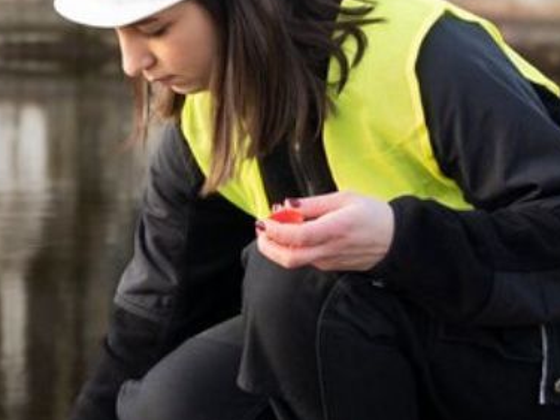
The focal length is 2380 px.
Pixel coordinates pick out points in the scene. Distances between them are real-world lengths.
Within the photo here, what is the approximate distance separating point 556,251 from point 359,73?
0.99 ft

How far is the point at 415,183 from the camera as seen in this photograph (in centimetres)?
274

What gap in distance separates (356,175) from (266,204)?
0.14m

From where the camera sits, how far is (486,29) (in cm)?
275

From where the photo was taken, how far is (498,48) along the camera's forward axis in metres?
2.71

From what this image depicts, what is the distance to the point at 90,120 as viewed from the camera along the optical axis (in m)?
11.0

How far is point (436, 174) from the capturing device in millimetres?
2734

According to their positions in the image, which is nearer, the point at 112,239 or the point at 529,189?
the point at 529,189

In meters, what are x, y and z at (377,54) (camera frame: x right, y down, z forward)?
(0.11, -0.17, 2.68)

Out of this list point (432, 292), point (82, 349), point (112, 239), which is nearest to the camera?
point (432, 292)

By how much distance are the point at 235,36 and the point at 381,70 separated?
169mm

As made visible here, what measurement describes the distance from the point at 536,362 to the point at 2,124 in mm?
8101

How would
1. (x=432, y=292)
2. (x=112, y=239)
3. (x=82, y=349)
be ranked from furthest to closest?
(x=112, y=239) > (x=82, y=349) > (x=432, y=292)

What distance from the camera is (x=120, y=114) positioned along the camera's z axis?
11355mm

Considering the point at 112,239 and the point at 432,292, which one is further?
the point at 112,239

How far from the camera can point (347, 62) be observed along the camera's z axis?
269 cm

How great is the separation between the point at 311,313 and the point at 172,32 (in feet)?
1.15

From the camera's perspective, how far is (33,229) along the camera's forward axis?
24.2ft

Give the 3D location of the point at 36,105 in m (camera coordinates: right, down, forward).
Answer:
(-1.19, -0.51, 11.63)

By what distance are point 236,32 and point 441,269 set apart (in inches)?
14.3

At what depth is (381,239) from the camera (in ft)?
8.18

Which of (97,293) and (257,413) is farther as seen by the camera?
(97,293)

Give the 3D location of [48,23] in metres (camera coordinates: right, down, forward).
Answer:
(-1.31, -1.06, 13.46)
